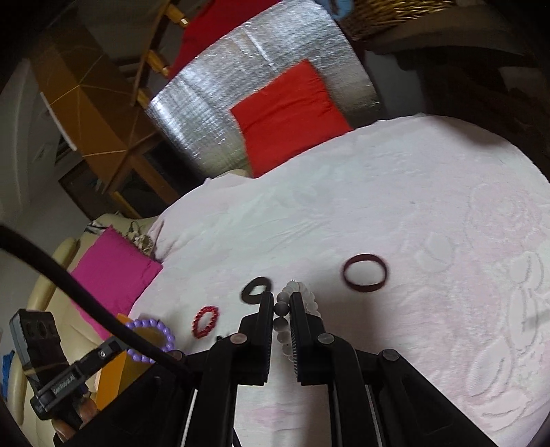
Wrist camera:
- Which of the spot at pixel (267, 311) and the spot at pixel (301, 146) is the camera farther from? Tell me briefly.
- The spot at pixel (301, 146) is further away.
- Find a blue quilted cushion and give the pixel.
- There isn't a blue quilted cushion in this view.
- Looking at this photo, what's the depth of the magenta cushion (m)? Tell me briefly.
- 0.591 m or so.
